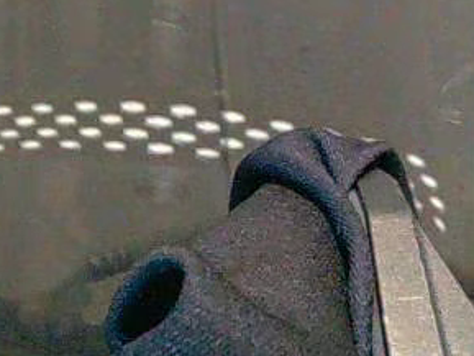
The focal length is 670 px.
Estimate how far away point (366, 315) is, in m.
0.07
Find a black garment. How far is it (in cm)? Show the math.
Location: (259, 309)
Edge pixels: (110, 310), (373, 310)
Apparent size = 373 − 110 = 263 px
Physical size ≈ 2.9 cm
Depth = focal length × physical size / apparent size = 670 × 2.9 / 263 = 7.4 cm
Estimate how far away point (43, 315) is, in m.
0.34
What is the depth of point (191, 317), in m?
0.07
